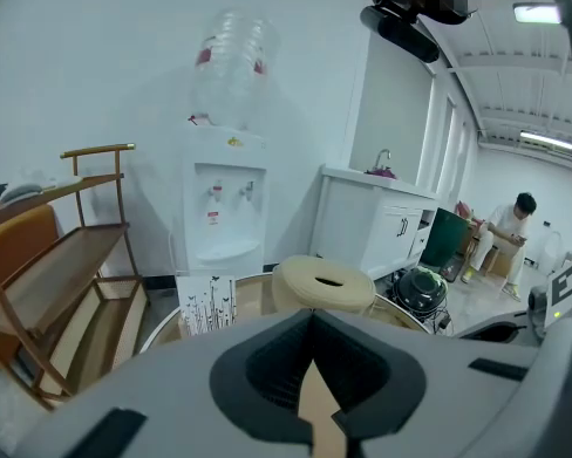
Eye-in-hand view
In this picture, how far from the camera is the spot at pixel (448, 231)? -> 131.9 cm.
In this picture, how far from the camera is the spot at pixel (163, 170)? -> 76.1 cm.
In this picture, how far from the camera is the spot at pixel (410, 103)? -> 132.7 cm.
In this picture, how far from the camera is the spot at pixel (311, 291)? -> 32.0 cm.
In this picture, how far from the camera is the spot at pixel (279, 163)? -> 98.1 cm.
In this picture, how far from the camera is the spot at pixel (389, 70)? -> 107.1 cm.
